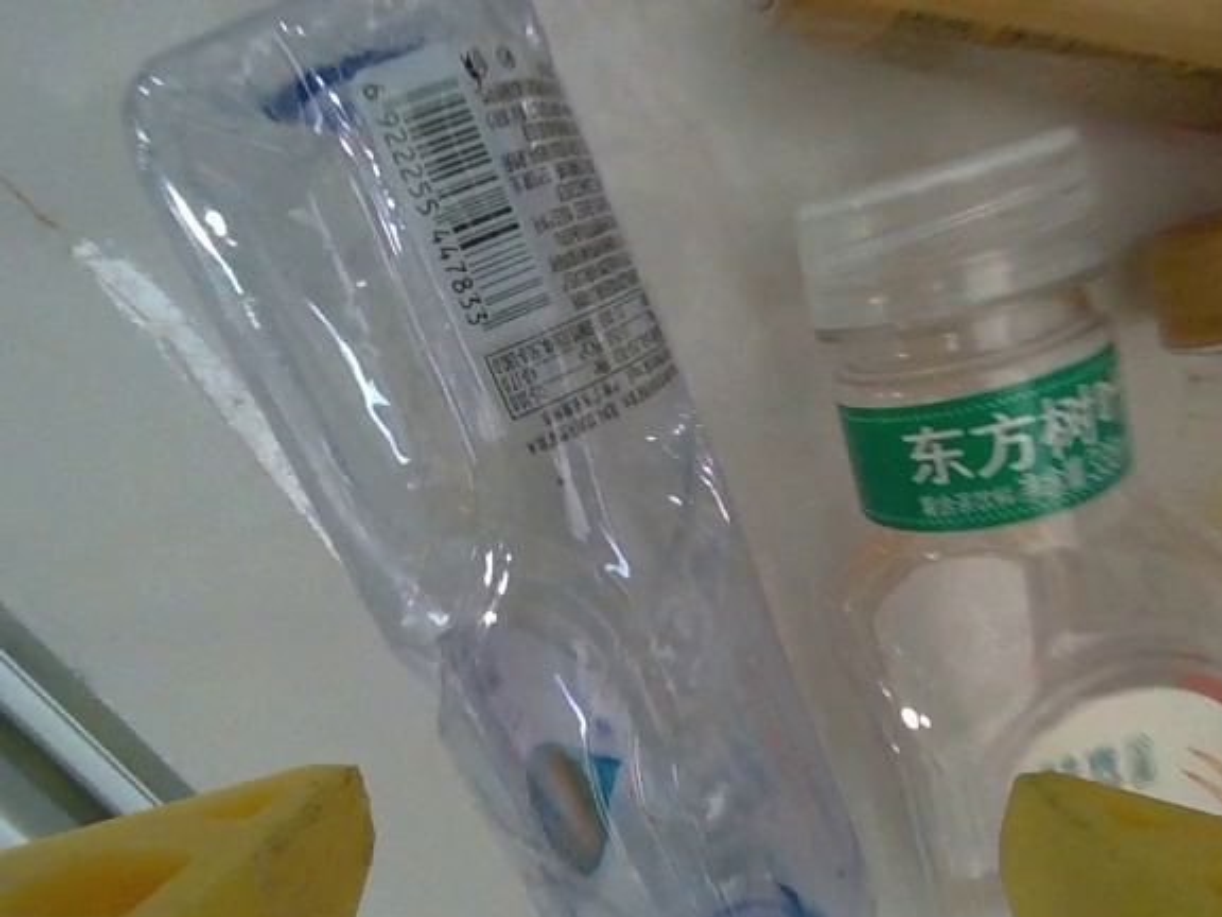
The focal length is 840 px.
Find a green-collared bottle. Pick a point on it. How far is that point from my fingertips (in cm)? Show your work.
Where the fingertips would meet: pixel (686, 807), depth ~ 9.4 cm
Green-collared bottle: pixel (1040, 620), depth ~ 11.6 cm
Forward = object depth - fingertip depth = 11.6 - 9.4 = 2.2 cm
Right of the fingertips ~ 5.0 cm
Down from the fingertips ~ -1.8 cm
Total distance = sqrt(forward**2 + right**2 + down**2) = sqrt(2.2**2 + 5.0**2 + (-1.8)**2) = 5.8 cm
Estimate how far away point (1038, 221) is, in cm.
10.2
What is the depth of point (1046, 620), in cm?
11.6
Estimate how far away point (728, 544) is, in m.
0.157
